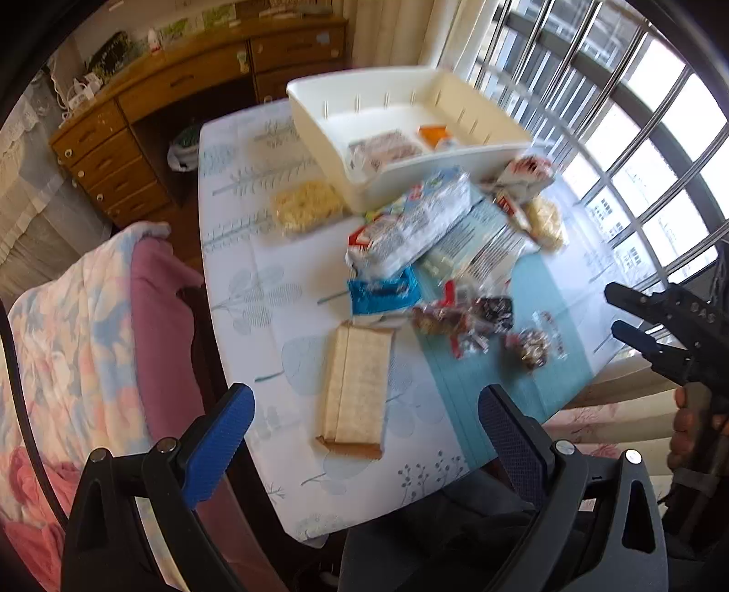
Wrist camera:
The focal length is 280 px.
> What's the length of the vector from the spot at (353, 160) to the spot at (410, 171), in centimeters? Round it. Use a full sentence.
The spot at (410, 171) lies at a distance from the spot at (353, 160) of about 10 centimetres.
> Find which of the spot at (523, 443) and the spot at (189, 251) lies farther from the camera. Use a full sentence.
Of the two, the spot at (523, 443) and the spot at (189, 251), the farther is the spot at (189, 251).
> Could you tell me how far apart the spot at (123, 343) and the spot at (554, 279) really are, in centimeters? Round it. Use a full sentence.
In the real scene, the spot at (123, 343) and the spot at (554, 279) are separated by 71 centimetres, point to point.
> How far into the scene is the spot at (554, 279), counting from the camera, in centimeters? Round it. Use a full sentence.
In this image, the depth of the spot at (554, 279) is roughly 34 centimetres.
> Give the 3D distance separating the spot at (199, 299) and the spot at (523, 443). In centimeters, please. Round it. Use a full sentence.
The segment joining the spot at (199, 299) and the spot at (523, 443) has a length of 87 centimetres.
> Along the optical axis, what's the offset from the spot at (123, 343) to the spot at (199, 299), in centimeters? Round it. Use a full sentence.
The range offset of the spot at (199, 299) beyond the spot at (123, 343) is 39 centimetres.
